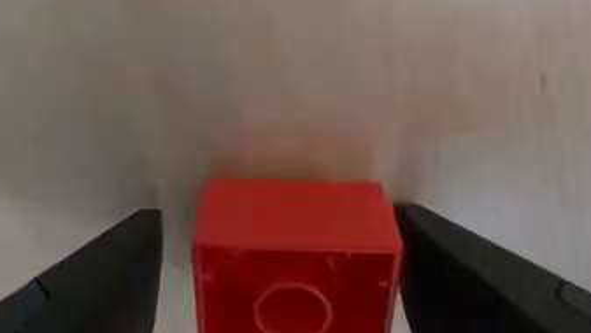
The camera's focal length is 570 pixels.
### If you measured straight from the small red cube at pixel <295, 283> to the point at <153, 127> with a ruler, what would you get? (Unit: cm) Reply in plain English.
I'd say 3.6 cm.

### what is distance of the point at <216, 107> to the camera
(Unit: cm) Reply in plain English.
Depth: 9.6 cm.

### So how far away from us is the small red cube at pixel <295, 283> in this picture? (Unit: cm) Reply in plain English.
Somewhere near 8.8 cm.

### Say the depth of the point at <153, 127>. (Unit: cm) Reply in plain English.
It's roughly 9.7 cm from the lens.

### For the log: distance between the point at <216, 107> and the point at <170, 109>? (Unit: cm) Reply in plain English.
Somewhere around 0.8 cm.

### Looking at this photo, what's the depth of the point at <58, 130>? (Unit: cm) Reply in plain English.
Estimated at 9.8 cm.

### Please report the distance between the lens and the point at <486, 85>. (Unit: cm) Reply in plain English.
Somewhere near 9.4 cm.

